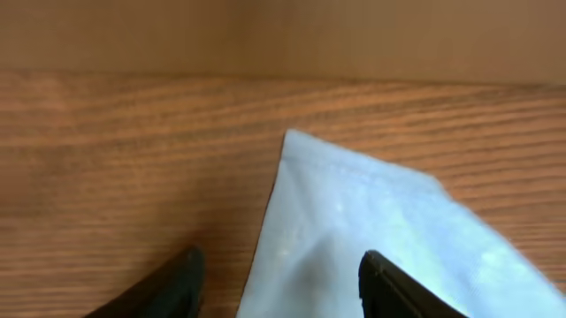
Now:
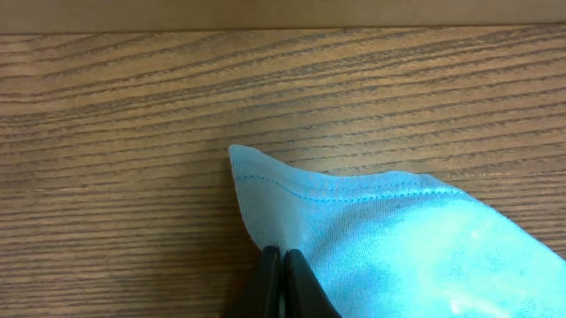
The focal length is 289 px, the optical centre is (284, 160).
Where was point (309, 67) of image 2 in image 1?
[323, 114]
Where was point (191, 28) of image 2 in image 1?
[215, 74]
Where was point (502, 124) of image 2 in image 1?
[497, 172]
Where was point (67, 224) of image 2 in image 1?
[83, 257]
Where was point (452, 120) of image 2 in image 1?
[452, 167]
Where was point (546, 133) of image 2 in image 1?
[535, 182]
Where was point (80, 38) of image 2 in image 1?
[111, 78]
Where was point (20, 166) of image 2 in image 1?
[41, 196]
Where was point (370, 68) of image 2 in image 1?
[378, 117]
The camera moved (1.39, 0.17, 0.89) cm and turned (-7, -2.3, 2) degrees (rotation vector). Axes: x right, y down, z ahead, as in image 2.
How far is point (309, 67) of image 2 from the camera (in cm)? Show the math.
Same point in image 1: (323, 114)
Lens distortion: small
With the camera's turn undone = (323, 114) rotated by (7, 2.3, -2) degrees = (334, 75)
Disparity in x = 334 - 309 = 25 px
Pixels from centre = 334 - 284 = 50 px
Depth = (focal length × move right - pixels from centre × move ahead) / disparity = (289 × 1.39 - 50 × 0.89) / 25 = (401.71 - 44.5) / 25 = 357.21 / 25 = 14.3 cm
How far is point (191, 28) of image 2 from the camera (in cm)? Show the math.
Same point in image 1: (215, 74)
Lens distortion: small
With the camera's turn undone = (215, 74) rotated by (7, 2.3, -2) degrees = (221, 37)
Disparity in x = 221 - 191 = 30 px
Pixels from centre = 221 - 284 = -63 px
Depth = (focal length × move right - pixels from centre × move ahead) / disparity = (289 × 1.39 - (-63) × 0.89) / 30 = (401.71 - (-56.07)) / 30 = 457.78 / 30 = 15.3 cm
